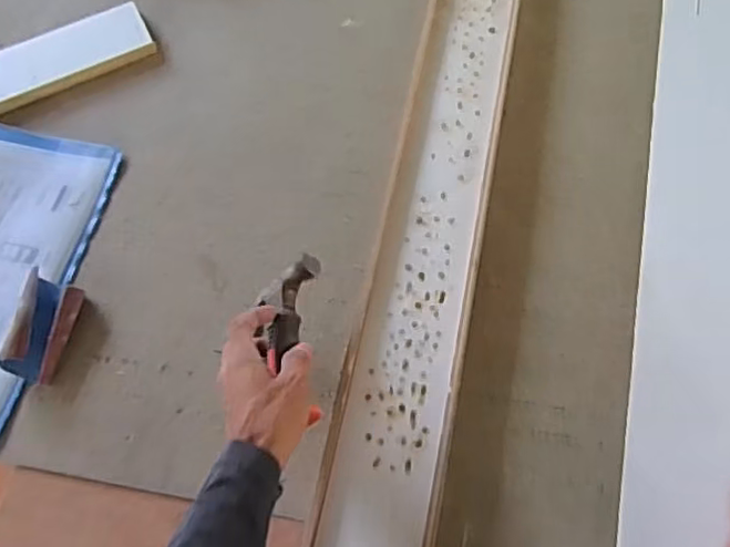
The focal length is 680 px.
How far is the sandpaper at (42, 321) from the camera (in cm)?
68.5
